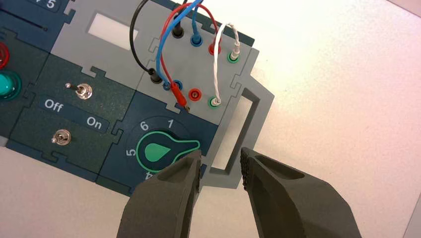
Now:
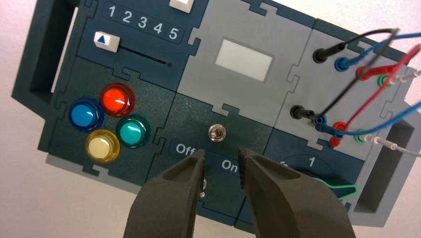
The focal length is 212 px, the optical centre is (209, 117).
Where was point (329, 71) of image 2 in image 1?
[186, 45]
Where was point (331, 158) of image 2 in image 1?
[188, 121]
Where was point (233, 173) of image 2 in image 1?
[97, 129]
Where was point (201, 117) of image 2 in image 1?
[71, 76]
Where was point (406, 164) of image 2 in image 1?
[254, 130]
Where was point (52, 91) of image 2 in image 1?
out of view
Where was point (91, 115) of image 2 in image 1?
out of view
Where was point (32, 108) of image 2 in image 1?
out of view
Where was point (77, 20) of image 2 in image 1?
out of view
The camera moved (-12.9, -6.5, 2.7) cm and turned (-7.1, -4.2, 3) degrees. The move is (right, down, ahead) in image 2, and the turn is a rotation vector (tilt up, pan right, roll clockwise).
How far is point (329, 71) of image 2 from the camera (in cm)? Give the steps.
Match in image 1: (186, 45)
Lens distortion: small
Without the rotation = (186, 45) rotated by (7.1, 4.2, -3) degrees = (196, 16)
Shift in x = 196 − 329 = -133 px
Pixels from centre = 196 − 209 = -13 px
Depth = (focal length × move right − pixels from centre × move ahead) ÷ shift = (212 × (-12.9) − (-13) × 2.7) ÷ (-133) = (-2734.8 − (-35.1)) ÷ (-133) = -2699.7 ÷ (-133) = 20.3 cm
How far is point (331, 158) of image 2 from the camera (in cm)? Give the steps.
Match in image 1: (188, 121)
Lens distortion: small
Without the rotation = (188, 121) rotated by (7.1, 4.2, -3) degrees = (203, 95)
Shift in x = 203 − 331 = -128 px
Pixels from centre = 203 − 209 = -6 px
Depth = (focal length × move right − pixels from centre × move ahead) ÷ shift = (212 × (-12.9) − (-6) × 2.7) ÷ (-128) = (-2734.8 − (-16.2)) ÷ (-128) = -2718.6 ÷ (-128) = 21.2 cm
